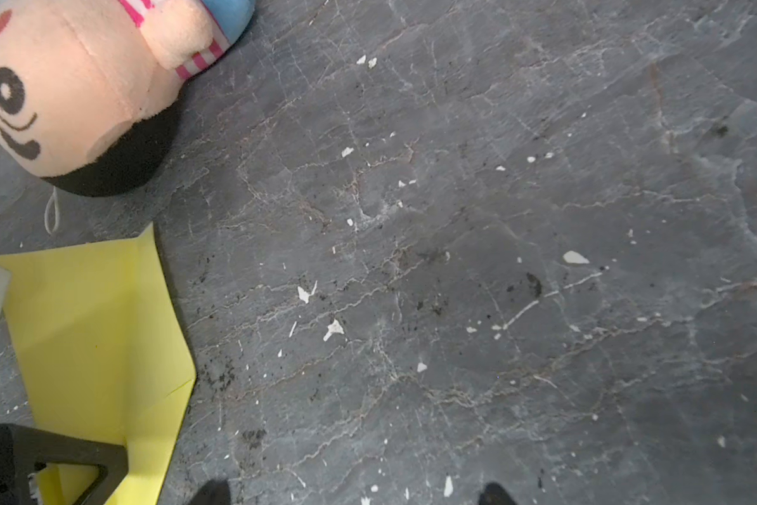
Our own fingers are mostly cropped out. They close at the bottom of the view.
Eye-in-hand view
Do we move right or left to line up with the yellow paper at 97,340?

That's left.

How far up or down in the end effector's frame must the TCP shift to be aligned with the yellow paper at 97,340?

Move the gripper 5.6cm down.

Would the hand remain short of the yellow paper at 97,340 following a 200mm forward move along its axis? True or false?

false

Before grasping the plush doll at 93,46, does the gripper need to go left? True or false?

true

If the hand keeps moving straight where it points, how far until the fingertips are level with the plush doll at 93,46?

17.7cm or so.

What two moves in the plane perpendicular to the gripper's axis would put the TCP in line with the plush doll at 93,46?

Shift 12.7cm left and 8.0cm up.

